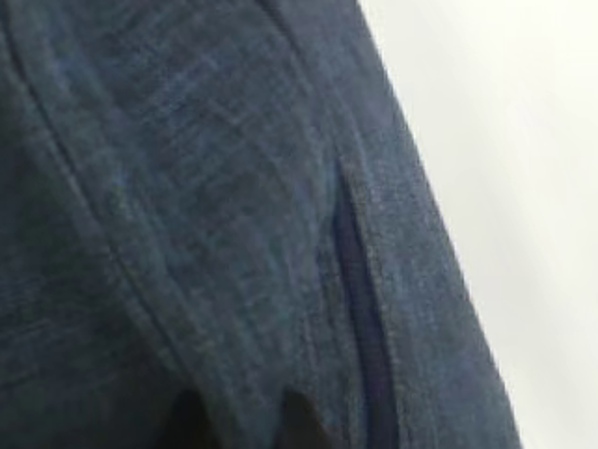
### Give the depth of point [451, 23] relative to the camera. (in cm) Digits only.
48.4

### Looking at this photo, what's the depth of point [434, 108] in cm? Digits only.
46.3

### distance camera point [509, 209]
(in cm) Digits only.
48.4

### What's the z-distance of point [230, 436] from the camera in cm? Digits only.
10.2

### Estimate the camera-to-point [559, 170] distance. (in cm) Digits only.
51.6

